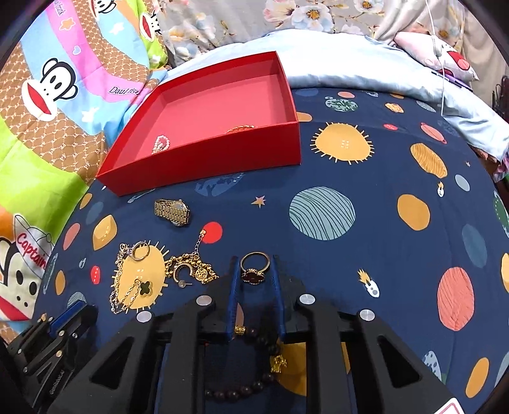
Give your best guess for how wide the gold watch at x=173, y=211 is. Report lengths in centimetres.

2.1 centimetres.

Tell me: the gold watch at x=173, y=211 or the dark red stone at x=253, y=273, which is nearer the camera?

The dark red stone.

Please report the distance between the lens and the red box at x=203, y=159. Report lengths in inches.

6.6 inches.

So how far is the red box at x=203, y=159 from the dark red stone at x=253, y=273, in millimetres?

108 millimetres.

